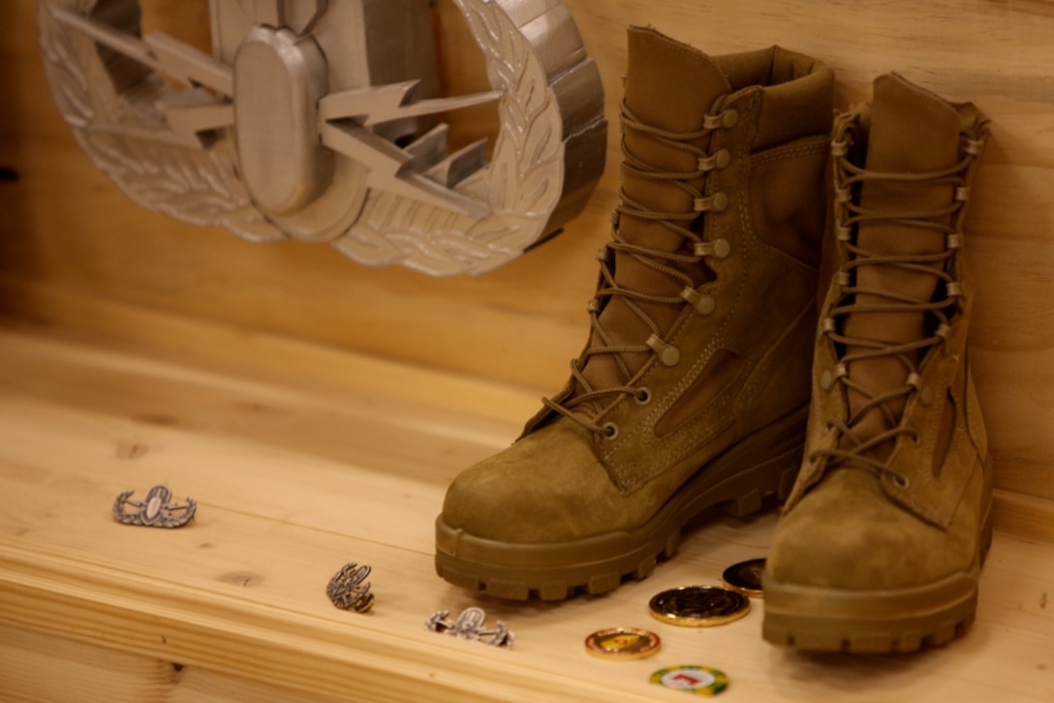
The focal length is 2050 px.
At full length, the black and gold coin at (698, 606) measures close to 5.2 centimetres.
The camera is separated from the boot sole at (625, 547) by 105.8 centimetres.
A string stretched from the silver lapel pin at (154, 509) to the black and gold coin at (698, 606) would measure 31.9 centimetres.
